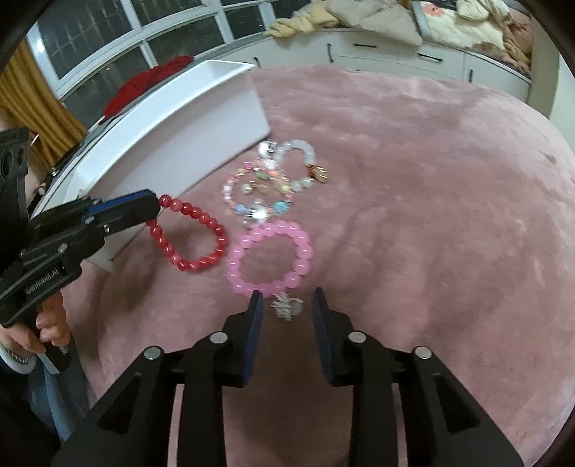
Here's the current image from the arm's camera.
Between the white tray and the pink blanket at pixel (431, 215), the lens is nearest to the pink blanket.
The z-distance from the camera to the silver charm is 0.151 meters.
To fit around the silver charm, the fingers should spread 0.023 meters.
